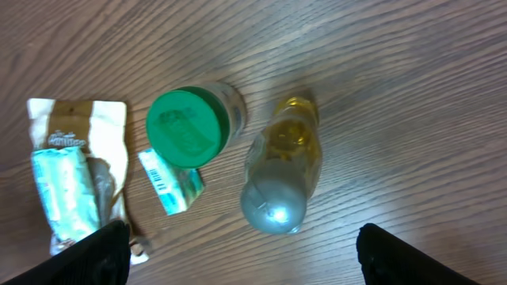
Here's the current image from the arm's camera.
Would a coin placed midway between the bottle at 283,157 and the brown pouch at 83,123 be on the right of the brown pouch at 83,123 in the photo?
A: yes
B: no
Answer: A: yes
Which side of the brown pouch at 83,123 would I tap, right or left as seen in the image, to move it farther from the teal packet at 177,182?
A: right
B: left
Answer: A: right
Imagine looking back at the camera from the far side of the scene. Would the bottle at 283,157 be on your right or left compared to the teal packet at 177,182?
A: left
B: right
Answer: A: left
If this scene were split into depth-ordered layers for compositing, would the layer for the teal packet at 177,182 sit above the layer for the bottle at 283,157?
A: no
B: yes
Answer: A: no
